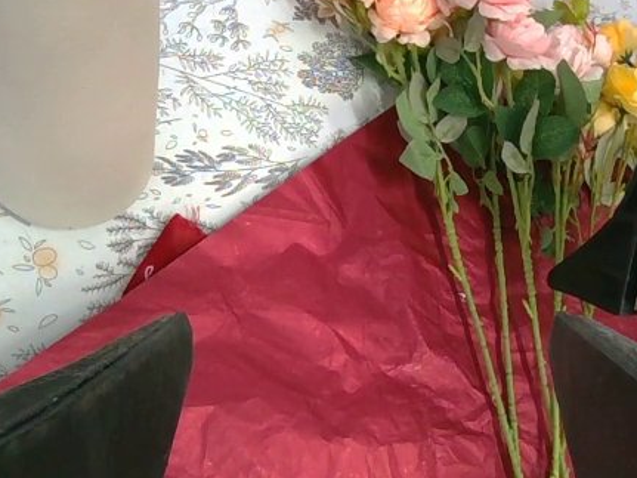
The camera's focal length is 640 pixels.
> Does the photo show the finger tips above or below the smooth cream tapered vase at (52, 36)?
Below.
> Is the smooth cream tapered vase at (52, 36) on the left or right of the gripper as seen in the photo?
Left.
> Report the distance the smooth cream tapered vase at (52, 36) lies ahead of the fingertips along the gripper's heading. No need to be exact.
Roughly 12 cm.
